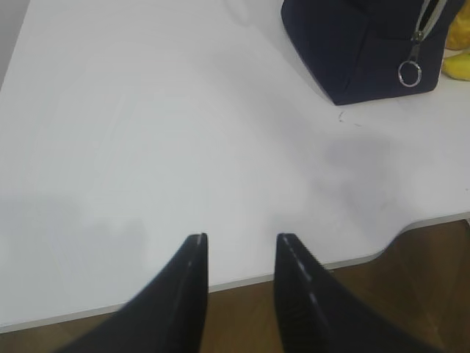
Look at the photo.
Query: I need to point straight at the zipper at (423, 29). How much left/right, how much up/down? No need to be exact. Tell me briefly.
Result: Move 21 cm to the right and 7 cm up.
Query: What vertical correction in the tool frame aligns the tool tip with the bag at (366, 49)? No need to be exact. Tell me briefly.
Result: It's 5 cm up.
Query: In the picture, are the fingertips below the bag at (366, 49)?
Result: Yes.
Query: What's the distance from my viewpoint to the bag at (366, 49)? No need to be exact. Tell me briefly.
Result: The camera is 42 cm from the bag at (366, 49).
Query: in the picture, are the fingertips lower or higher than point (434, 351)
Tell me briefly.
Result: In the picture, the fingertips appear higher than point (434, 351).
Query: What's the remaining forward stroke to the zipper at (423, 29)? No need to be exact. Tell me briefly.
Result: Around 35 cm to go.
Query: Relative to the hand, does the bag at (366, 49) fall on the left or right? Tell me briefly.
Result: Right, I think.
